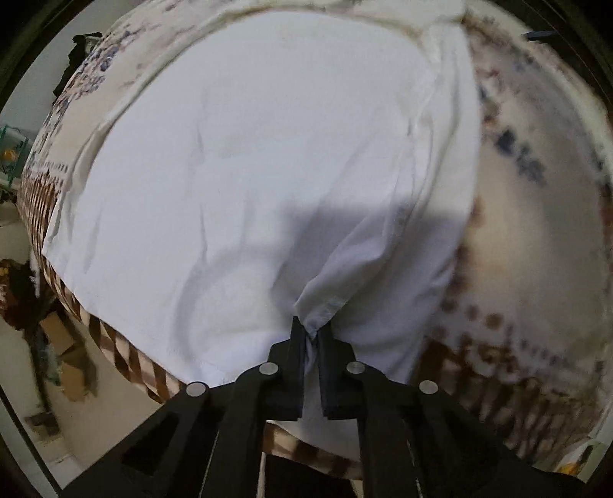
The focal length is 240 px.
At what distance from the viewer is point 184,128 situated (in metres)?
0.141

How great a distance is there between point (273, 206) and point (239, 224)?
22mm

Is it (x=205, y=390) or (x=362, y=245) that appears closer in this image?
(x=205, y=390)

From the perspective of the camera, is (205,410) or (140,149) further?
(140,149)

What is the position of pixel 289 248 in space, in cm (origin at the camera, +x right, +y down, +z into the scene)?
(-0.9, -0.6, 12.6)

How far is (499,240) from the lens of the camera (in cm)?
11.6

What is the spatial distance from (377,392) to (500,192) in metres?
0.157

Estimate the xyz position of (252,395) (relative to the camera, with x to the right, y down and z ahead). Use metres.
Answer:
(-0.017, 0.042, 0.062)

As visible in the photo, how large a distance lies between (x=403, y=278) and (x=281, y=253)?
0.066 metres

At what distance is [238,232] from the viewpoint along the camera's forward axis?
12.9 cm

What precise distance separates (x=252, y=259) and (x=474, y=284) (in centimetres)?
13.5

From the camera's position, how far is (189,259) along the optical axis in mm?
131

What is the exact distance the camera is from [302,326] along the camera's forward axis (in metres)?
0.107

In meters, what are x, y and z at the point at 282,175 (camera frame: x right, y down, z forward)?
(-0.014, -0.049, 0.130)

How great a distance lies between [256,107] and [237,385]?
0.533 feet

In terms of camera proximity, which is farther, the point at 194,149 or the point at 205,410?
the point at 194,149

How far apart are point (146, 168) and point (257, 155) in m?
0.096

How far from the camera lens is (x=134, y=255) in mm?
137

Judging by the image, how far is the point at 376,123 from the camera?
12.5 cm

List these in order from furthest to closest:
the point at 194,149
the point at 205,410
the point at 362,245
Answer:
the point at 194,149
the point at 362,245
the point at 205,410

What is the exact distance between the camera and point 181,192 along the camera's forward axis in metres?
0.137

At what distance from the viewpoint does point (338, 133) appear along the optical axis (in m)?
0.128

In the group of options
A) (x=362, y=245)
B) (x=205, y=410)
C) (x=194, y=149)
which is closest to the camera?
(x=205, y=410)
